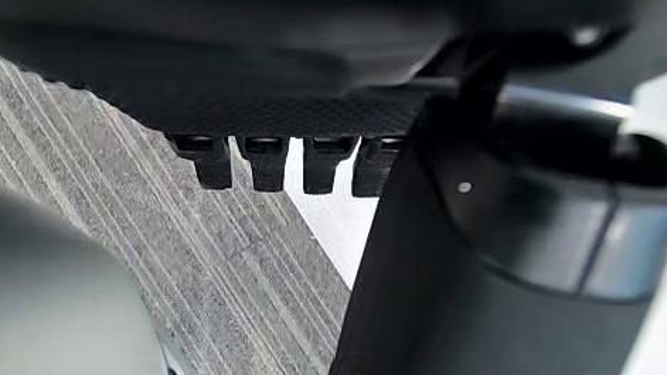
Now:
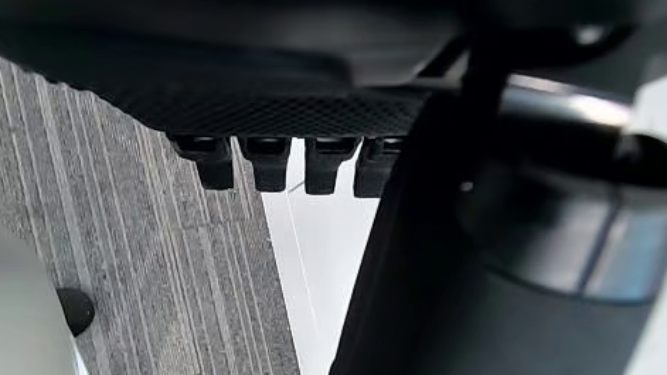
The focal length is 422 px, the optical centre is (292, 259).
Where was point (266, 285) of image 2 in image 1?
[328, 283]
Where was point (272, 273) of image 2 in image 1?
[329, 270]
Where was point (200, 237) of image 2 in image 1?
[246, 261]
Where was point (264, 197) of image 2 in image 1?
[292, 198]
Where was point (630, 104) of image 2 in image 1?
on the gripper
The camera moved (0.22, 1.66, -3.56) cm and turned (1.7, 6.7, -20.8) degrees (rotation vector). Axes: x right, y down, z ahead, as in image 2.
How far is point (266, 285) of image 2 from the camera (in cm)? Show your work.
In image 1: (328, 283)
Lens distortion: small
Corrected for the turn = (328, 283) rotated by (-1.7, -6.7, 20.8) degrees = (267, 298)
Disparity in y = 298 − 285 = 13 px
Pixels from centre = 298 − 259 = 39 px
Depth = (focal length × move down − pixels from centre × move ahead) / disparity = (422 × 1.66 − 39 × (-3.56)) / 13 = (700.52 − (-138.84)) / 13 = 839.36 / 13 = 64.6 cm
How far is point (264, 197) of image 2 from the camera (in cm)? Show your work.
In image 1: (292, 198)
Lens distortion: small
Corrected for the turn = (292, 198) rotated by (-1.7, -6.7, 20.8) degrees = (263, 205)
Disparity in y = 205 − 197 = 8 px, too small to triangulate
Depth ≈ 66.0 cm
